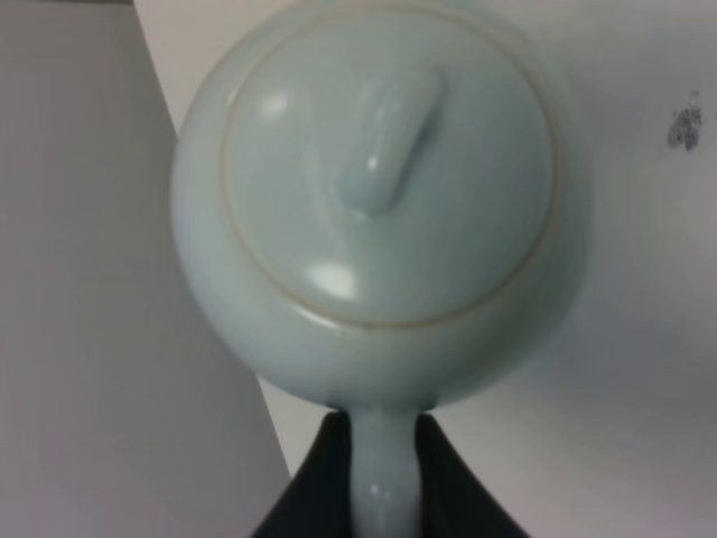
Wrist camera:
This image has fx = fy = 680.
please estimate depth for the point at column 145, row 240 Its depth is about 44.9 cm.
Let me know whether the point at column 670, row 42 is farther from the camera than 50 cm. no
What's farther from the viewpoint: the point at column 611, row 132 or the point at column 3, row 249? The more distant is the point at column 3, row 249.
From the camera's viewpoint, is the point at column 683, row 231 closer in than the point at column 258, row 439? yes
